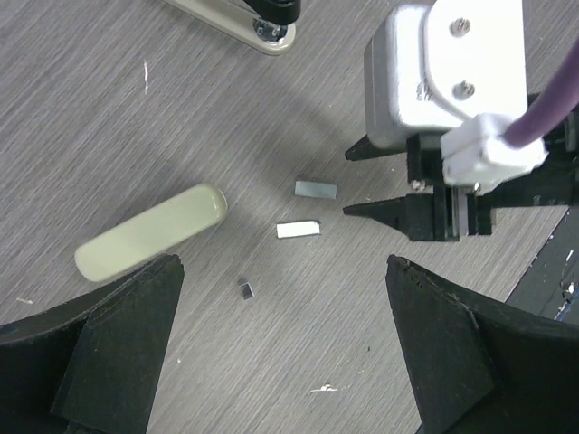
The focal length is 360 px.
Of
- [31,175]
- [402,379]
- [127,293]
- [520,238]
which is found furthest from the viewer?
[520,238]

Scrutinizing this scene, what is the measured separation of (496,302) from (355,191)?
21.7 cm

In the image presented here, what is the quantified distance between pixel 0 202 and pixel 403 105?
10.93 inches

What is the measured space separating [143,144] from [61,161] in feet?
0.19

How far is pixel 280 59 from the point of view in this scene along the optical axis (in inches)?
11.31

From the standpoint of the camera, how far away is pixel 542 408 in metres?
0.06

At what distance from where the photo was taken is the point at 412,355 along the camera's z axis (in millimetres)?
119

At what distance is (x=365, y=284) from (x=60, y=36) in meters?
0.30

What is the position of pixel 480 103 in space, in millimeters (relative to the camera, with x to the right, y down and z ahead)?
(59, -36, 109)

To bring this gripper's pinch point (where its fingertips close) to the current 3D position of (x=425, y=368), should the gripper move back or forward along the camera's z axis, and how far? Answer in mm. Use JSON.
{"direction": "back", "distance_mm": 41}

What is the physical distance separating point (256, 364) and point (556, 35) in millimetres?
419

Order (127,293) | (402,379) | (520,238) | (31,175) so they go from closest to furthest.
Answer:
(127,293)
(31,175)
(402,379)
(520,238)

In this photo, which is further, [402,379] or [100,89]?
[402,379]

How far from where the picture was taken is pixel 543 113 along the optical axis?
0.09 metres

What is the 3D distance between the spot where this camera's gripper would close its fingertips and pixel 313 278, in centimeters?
15.5

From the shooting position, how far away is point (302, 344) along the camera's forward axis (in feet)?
0.98

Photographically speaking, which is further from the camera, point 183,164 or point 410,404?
point 410,404

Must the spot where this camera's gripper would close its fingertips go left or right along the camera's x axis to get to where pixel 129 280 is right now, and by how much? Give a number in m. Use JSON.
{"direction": "left", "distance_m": 0.046}

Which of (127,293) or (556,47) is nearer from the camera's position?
(127,293)

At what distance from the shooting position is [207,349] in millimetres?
282

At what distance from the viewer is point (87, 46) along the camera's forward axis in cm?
25.7

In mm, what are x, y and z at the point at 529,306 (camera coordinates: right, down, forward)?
(236, 87, 347)

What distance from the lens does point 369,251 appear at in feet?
1.01

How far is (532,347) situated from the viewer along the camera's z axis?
0.202 ft

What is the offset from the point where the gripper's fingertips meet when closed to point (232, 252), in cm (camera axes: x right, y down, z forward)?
(-4.2, 0.9, 13.5)

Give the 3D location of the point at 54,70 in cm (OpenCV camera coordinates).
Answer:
(-16.9, -10.7, 25.3)

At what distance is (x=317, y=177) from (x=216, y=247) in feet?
0.33
